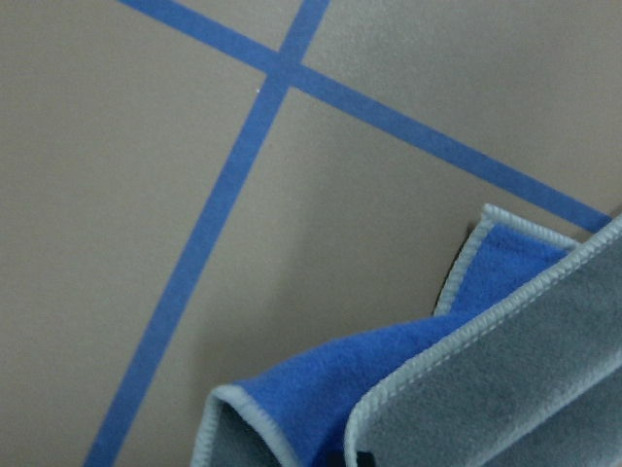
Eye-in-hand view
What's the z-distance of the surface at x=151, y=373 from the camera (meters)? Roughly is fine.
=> 0.17
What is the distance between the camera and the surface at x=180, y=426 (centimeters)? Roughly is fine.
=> 17
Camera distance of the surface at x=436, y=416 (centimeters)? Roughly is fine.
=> 16
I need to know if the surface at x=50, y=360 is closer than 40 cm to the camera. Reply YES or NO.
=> YES
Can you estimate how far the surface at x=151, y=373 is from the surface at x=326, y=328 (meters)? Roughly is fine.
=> 0.07
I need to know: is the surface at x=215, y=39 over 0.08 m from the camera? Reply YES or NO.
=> YES
